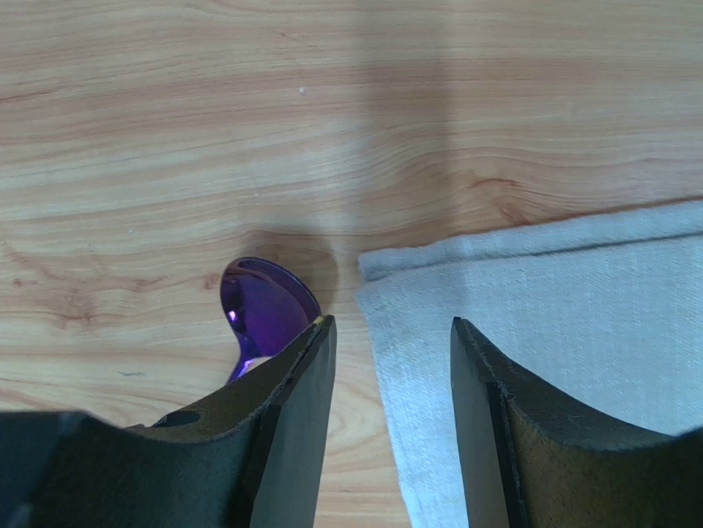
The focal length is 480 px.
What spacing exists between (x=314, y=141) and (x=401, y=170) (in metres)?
0.030

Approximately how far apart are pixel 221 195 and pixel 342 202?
45 mm

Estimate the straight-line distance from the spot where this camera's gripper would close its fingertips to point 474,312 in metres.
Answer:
0.033

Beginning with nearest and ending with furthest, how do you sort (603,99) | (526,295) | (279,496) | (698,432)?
(698,432), (279,496), (603,99), (526,295)

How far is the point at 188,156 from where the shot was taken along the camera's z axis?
6.79 inches

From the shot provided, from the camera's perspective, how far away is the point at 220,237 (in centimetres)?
18.1

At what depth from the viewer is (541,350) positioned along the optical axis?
0.160 metres

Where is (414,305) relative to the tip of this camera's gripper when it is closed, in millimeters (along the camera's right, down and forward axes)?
(9, -6, 19)

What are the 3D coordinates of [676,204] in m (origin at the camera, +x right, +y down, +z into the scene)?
(0.098, -0.018, 0.134)

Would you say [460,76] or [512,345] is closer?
[460,76]

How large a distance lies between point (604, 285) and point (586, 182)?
3.4 centimetres

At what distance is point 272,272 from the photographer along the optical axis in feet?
0.530

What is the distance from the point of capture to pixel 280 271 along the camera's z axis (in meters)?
0.161

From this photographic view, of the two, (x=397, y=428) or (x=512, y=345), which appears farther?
(x=397, y=428)

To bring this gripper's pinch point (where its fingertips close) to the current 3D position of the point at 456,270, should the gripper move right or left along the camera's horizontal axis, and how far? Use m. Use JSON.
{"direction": "right", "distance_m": 0.022}

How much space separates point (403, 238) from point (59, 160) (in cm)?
13.2

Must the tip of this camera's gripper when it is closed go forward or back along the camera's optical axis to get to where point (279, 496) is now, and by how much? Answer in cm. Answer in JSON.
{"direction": "back", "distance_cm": 7.2}

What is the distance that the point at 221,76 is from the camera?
15.9 cm

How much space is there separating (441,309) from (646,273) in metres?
0.067

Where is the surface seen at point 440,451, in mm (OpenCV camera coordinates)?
(36, 75, 187)

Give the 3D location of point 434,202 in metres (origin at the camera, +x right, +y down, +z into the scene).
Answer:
(0.028, -0.020, 0.155)

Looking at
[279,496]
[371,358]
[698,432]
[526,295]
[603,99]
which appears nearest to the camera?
[698,432]

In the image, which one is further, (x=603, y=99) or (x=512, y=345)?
(x=512, y=345)

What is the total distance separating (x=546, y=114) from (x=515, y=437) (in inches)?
4.11

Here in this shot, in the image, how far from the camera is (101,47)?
167 mm

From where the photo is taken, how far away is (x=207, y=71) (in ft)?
0.524

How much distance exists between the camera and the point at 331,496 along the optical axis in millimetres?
215
